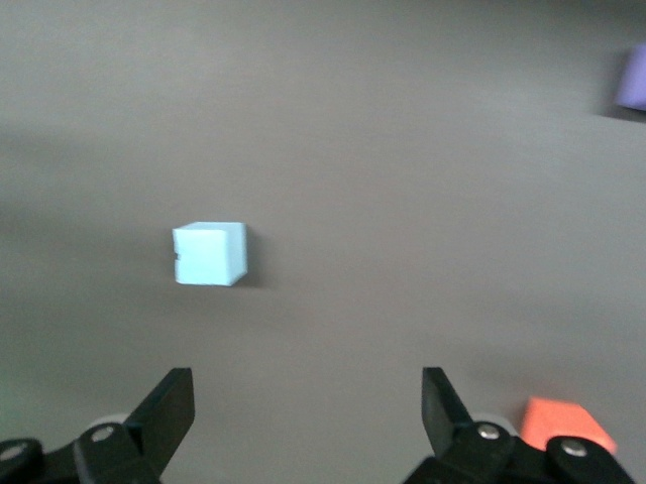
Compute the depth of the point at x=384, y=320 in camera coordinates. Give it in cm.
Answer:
Somewhere near 48.7 cm.
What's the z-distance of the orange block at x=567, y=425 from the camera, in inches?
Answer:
17.9 in.
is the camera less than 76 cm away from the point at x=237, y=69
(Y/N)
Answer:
Y
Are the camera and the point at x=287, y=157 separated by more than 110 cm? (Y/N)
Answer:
N
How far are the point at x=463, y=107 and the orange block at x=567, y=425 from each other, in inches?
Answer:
Roughly 15.2 in in a straight line.
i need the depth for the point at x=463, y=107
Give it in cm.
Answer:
Maybe 42.7 cm.
